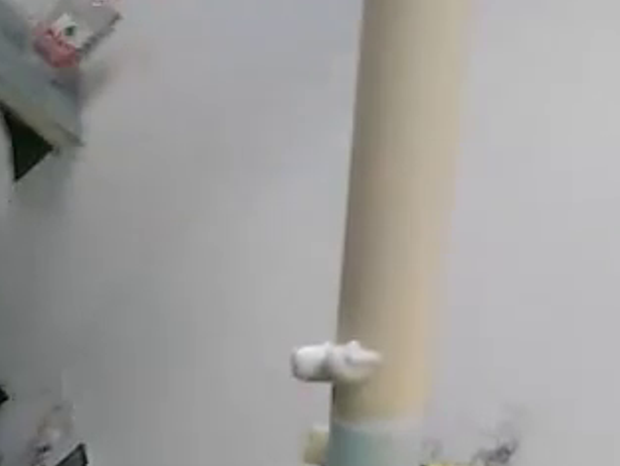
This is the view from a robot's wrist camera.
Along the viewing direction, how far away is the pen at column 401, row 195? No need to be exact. Depth: 0.12 m.
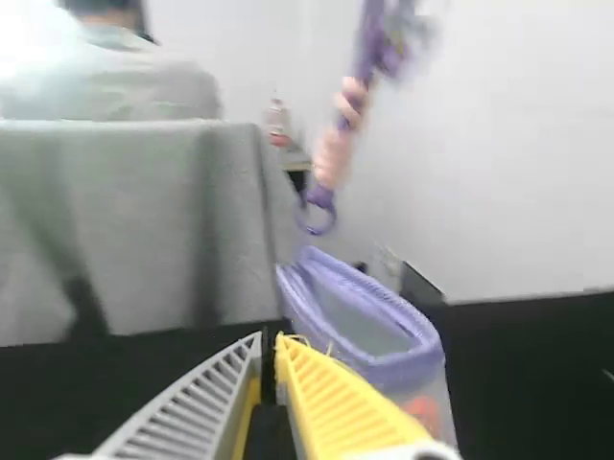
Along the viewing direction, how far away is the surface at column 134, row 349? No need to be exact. Depth: 0.48 m.
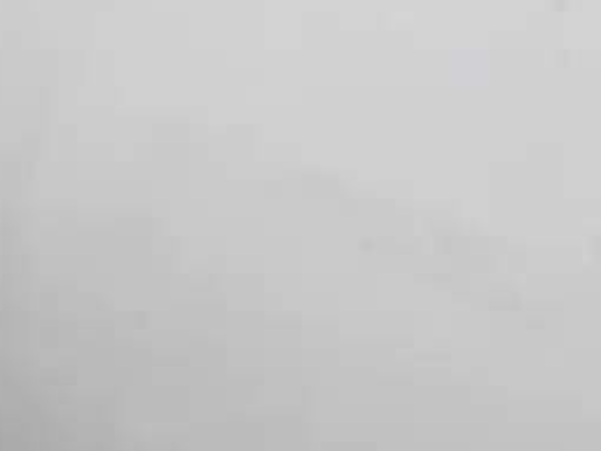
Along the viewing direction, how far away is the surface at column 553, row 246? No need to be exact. Depth: 0.74 m.
